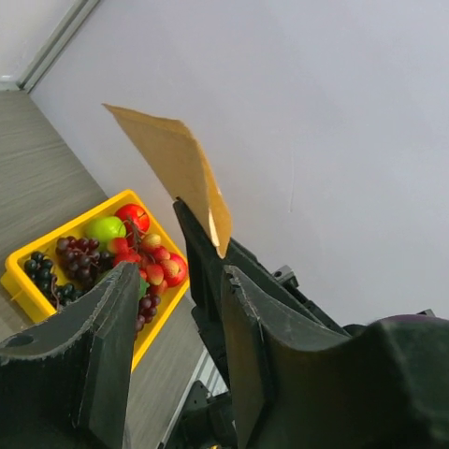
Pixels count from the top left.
how far is the paper near (181, 154) in front of gripper along the direction its pointing
I need it in inches. Number only. 2
